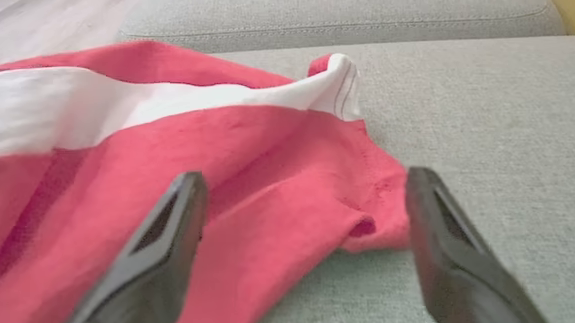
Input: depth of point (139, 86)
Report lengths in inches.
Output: About 8.5 in.
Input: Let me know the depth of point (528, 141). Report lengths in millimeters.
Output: About 253 mm.
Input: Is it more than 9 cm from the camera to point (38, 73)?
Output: Yes.
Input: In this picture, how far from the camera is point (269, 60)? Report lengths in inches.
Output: About 14.7 in.
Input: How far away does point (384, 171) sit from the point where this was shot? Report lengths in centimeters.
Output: About 22.1 cm.
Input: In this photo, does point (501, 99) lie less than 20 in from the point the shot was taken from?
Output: Yes.
